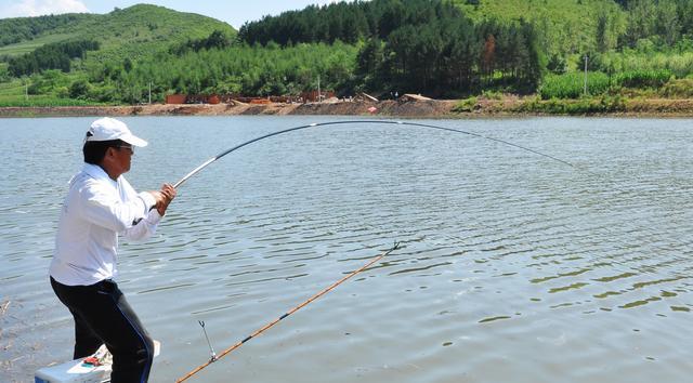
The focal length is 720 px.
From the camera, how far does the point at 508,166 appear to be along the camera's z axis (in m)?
26.8

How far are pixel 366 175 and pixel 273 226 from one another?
32.4 ft

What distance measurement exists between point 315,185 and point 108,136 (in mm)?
17240

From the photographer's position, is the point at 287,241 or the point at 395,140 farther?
the point at 395,140

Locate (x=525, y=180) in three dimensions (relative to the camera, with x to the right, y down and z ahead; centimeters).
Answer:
(563, -36, 2256)

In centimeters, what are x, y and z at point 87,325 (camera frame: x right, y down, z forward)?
(-182, 94, 504)

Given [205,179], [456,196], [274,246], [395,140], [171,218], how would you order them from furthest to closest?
1. [395,140]
2. [205,179]
3. [456,196]
4. [171,218]
5. [274,246]

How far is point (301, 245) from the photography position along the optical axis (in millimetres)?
13055

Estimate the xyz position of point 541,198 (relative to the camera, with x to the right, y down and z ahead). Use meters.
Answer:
(5.09, 0.18, 18.72)

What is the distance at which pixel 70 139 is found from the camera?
51062 mm

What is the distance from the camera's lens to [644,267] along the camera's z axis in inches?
442

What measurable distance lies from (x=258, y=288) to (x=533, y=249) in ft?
16.9

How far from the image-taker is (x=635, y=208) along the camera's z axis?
1711 centimetres

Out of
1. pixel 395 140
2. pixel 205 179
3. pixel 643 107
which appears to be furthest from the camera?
pixel 643 107

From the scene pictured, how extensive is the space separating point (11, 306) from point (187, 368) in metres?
3.63

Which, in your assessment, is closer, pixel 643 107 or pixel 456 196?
pixel 456 196

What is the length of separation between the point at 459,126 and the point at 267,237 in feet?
147

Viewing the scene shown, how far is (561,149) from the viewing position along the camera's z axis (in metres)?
34.1

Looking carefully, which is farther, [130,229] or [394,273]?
[394,273]

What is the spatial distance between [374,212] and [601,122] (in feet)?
154

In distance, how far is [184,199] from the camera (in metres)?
19.0

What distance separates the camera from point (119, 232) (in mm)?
4754

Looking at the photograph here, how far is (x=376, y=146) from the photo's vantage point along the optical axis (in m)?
38.0
